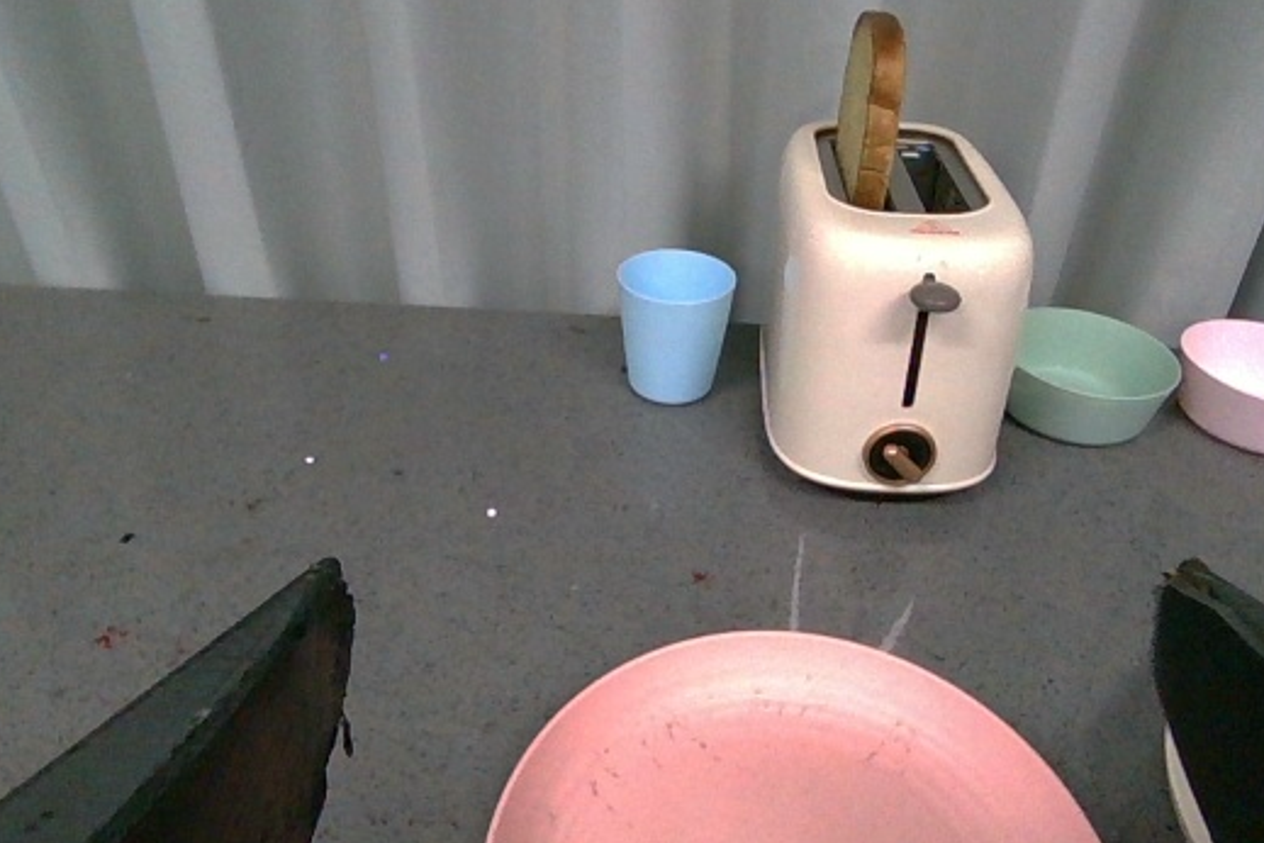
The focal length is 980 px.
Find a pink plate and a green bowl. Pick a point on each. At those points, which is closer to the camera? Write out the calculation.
Pink plate: at (785, 797), depth ≈ 40.3 cm
Green bowl: at (1070, 408), depth ≈ 62.3 cm
Depths: 40.3 < 62.3
Answer: pink plate
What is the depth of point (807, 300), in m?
0.53
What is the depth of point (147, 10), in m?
0.64
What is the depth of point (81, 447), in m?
0.59
